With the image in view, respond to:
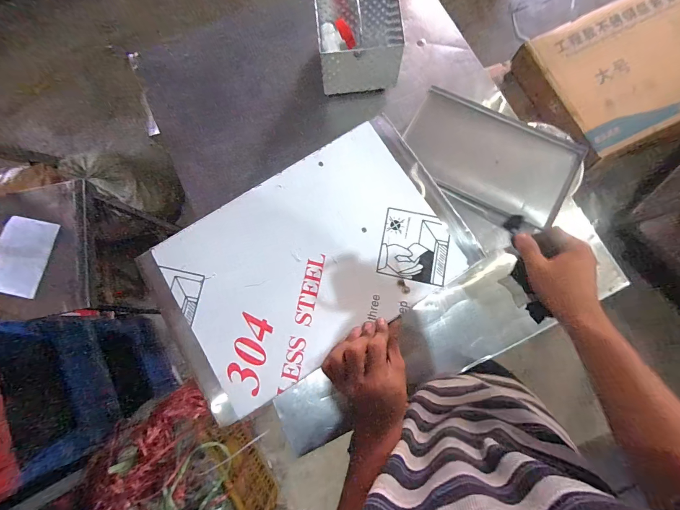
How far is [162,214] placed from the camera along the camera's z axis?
4.409 ft

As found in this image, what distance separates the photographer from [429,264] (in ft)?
1.384

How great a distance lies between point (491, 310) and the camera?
2.161ft

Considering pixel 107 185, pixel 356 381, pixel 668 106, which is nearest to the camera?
pixel 356 381

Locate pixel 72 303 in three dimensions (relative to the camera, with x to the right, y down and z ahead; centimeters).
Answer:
(-75.6, 13.8, 90.3)

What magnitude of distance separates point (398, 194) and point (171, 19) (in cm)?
177.9

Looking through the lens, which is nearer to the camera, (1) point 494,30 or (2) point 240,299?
(2) point 240,299

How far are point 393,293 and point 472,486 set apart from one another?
21.4 cm

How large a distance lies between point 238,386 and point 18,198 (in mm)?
935

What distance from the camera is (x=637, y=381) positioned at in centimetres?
34.4

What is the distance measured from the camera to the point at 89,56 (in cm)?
139.3

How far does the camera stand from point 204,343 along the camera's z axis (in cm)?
41.3

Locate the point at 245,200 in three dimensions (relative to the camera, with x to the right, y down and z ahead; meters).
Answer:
(-0.130, -0.075, 0.437)

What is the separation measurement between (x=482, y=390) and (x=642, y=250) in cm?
148.3

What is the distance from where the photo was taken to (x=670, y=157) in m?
1.413

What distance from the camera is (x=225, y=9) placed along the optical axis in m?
1.817

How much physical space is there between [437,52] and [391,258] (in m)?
0.636

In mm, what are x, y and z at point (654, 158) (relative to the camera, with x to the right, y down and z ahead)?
(1371, -421, 1390)

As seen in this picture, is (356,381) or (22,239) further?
(22,239)

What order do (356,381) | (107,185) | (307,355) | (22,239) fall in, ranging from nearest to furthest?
(356,381)
(307,355)
(22,239)
(107,185)

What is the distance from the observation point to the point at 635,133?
131.4 centimetres

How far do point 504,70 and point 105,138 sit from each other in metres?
1.909
